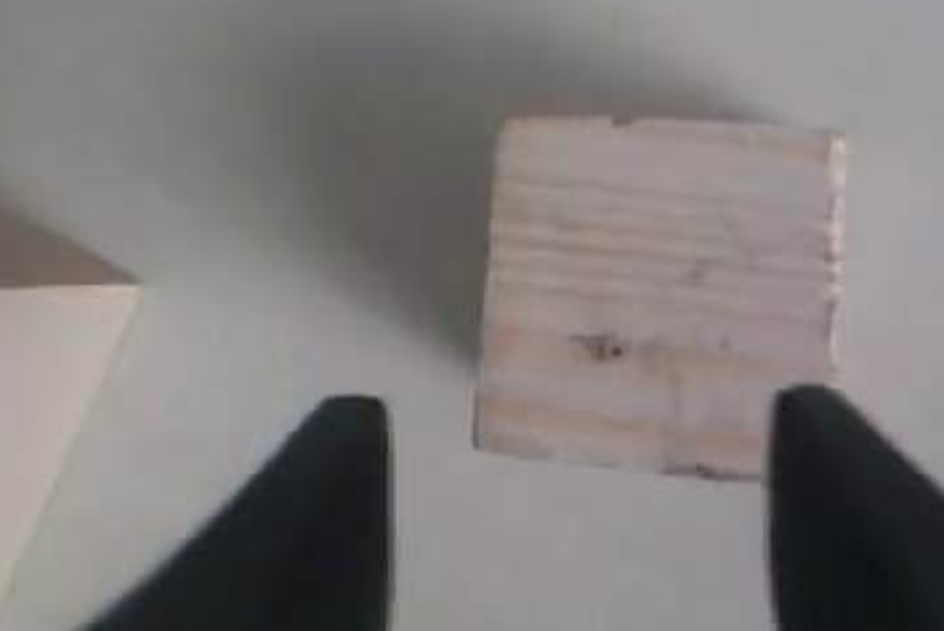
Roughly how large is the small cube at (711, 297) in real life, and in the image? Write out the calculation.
Actual size ≈ 4.9 cm
Edge pixels: (487, 280), (837, 308)
Apparent size = √((837 − 487)² + (308 − 280)²) = 351 px
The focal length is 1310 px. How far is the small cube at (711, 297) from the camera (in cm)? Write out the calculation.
Distance = focal length × actual size / apparent size = 1310 × 4.9 / 351 = 18.3 cm
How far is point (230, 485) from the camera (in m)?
0.243
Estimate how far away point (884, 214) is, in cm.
22.4
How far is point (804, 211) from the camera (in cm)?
17.9
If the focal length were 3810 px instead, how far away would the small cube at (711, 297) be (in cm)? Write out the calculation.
Distance = focal length × actual size / apparent size = 3810 × 4.9 / 351 = 53.2 cm
